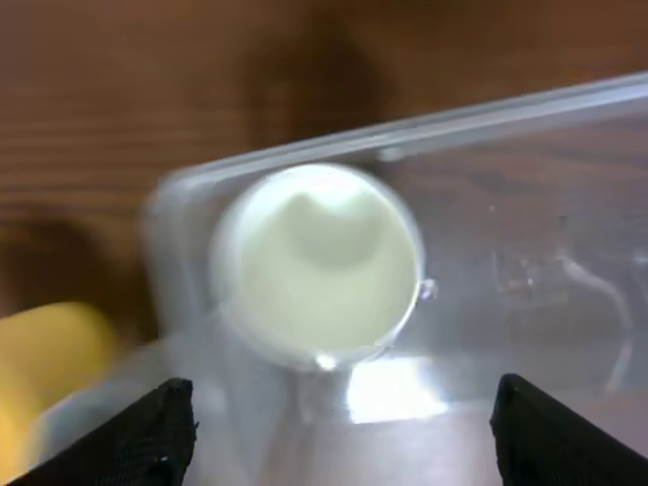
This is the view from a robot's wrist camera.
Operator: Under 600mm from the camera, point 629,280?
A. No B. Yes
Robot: B. Yes
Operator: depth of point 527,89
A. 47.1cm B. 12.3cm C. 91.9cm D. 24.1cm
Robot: D. 24.1cm
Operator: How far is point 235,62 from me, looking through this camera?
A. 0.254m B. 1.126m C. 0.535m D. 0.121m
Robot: A. 0.254m
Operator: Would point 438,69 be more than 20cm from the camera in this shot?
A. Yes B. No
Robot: A. Yes
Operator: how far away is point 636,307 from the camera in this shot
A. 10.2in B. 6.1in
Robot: A. 10.2in
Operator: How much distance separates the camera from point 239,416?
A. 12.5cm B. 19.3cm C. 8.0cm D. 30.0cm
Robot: D. 30.0cm
